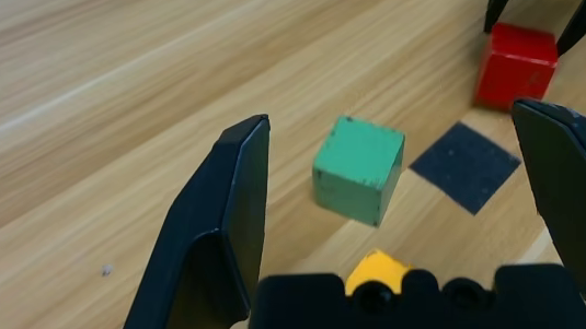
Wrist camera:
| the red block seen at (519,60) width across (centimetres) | 4.2 |
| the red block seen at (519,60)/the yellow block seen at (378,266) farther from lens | red block |
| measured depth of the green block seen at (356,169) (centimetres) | 22.1 |
